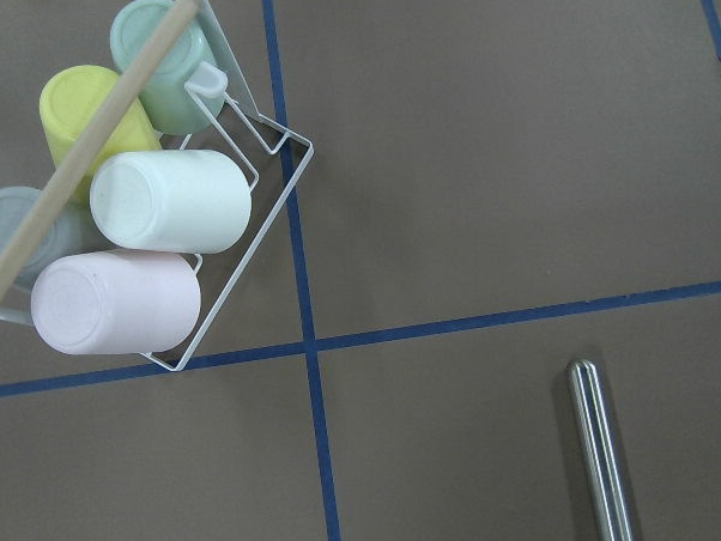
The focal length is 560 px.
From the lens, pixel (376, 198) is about 48.8 centimeters away.
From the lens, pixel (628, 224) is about 47.7 centimeters away.
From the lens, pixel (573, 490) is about 43.8 centimeters away.
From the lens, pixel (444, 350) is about 46.2 centimeters away.
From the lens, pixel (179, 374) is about 46.5 centimeters away.
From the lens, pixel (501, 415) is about 45.1 centimeters away.
